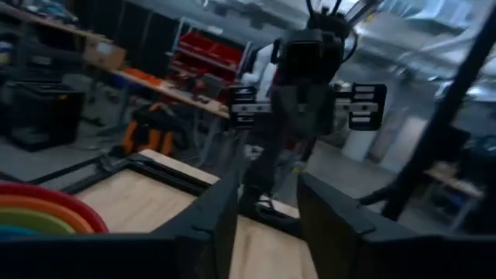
required lateral move for the red bowl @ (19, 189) - left
fingers-to-red bowl vertical offset, gripper frame - down by 12.3 cm
the red bowl forward distance from tips along the gripper's axis - 20.2 cm
